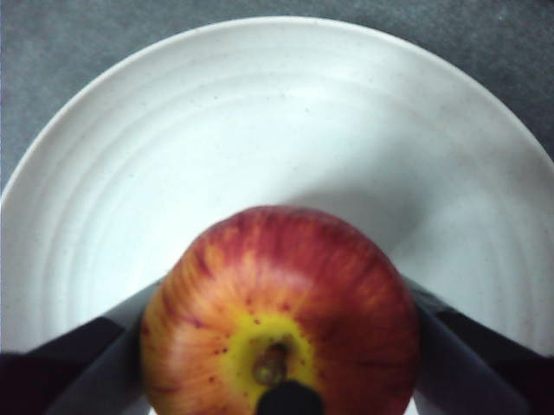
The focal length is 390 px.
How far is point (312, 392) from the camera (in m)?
0.062
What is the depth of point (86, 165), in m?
0.133
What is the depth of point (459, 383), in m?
0.088
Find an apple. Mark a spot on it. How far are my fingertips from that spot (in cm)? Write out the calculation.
Where the fingertips would meet: at (283, 281), depth ~ 13.4 cm
Apple: at (281, 294), depth ~ 8.0 cm
Forward = object depth - fingertip depth = 8.0 - 13.4 = -5.4 cm
Right of the fingertips ~ 0.0 cm
Down from the fingertips ~ -0.8 cm
Total distance = sqrt(forward**2 + right**2 + down**2) = sqrt((-5.4)**2 + 0.0**2 + (-0.8)**2) = 5.5 cm
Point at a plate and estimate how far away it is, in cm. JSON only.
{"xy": [335, 117], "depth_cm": 13.3}
